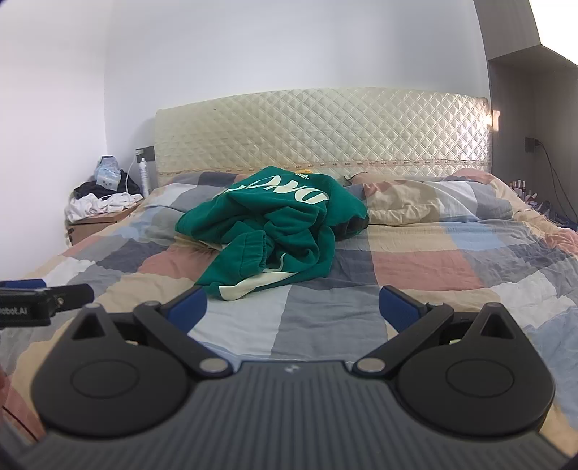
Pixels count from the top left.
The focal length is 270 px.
Need depth of pixel column 153, row 24 from the camera.
(A) 25.0 cm (B) 118.5 cm (C) 54.4 cm
Answer: (B)
From where the camera sits, does the hem at pixel column 249, row 286 lie nearer than pixel column 392, row 303?
(A) No (B) Yes
Answer: (A)
Camera distance of pixel column 507, row 267?
(A) 29.7 cm (B) 49.9 cm
Answer: (B)
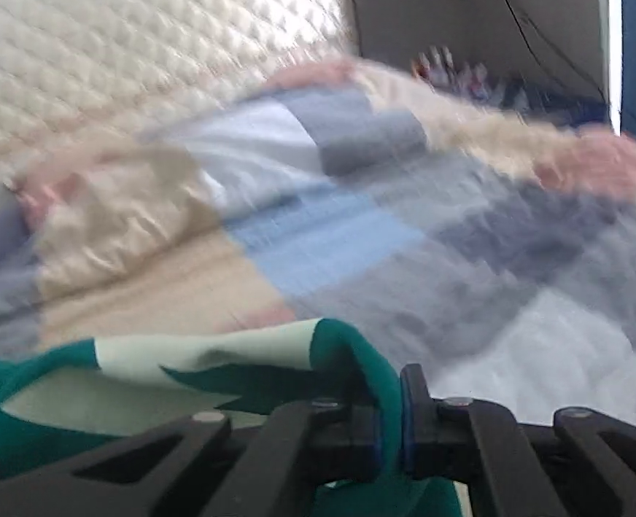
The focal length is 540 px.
Need depth of pixel column 564, row 93 from the camera.
(A) 129.0 cm (B) 85.5 cm
Answer: (A)
From where the camera sits, does pixel column 379, row 205 lie nearer than the bed at pixel column 595, row 249?
(A) Yes (B) No
Answer: (B)
Camera distance of pixel column 499, row 282?
(A) 90.7 cm (B) 45.9 cm (C) 23.2 cm (D) 11.8 cm
Answer: (B)
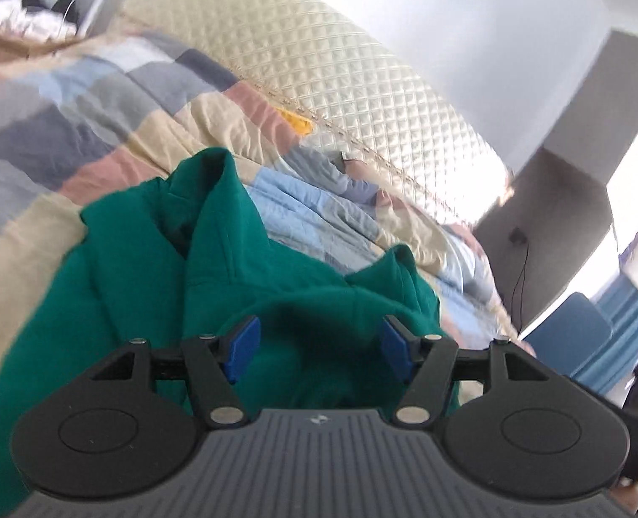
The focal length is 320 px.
Need depth of the green garment at pixel column 124, row 274 from the camera.
(A) 23.7 cm (B) 35.4 cm (C) 15.8 cm (D) 10.6 cm
Answer: (A)
From where the camera sits, does the blue chair at pixel column 574, row 338 lie nearer than the patchwork quilt at pixel column 89, row 110?
(A) No (B) Yes
Answer: (A)
Camera distance of the grey cabinet at pixel column 565, row 186?
(A) 73.9 cm (B) 142.1 cm
Answer: (B)
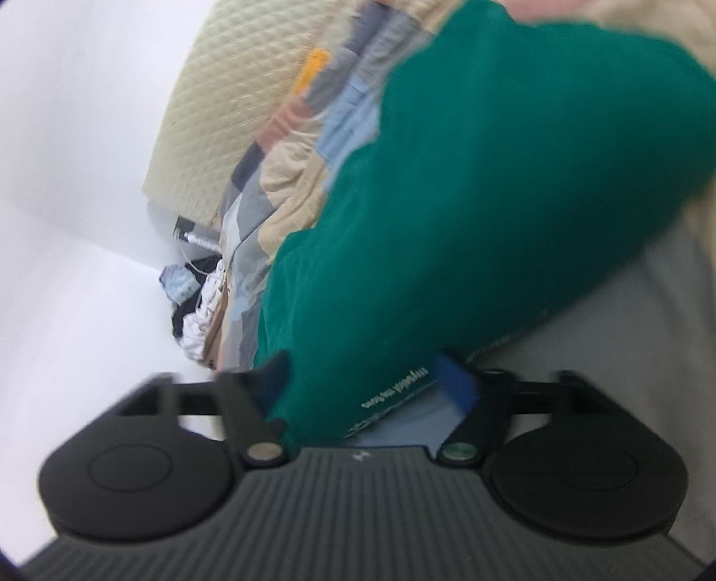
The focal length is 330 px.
Need depth of pixel column 492, row 384 from the camera.
(A) 8.6 cm (B) 31.3 cm (C) 4.5 cm (D) 16.4 cm
Answer: (A)
From where the camera sits, does pixel column 487, row 540 lie nearer than pixel column 214, row 312?
(A) No (B) Yes
Answer: (B)
Camera distance of the cluttered nightstand at pixel column 197, row 291?
(A) 72.7 cm (B) 136.0 cm (C) 38.8 cm (D) 254.6 cm
Answer: (B)
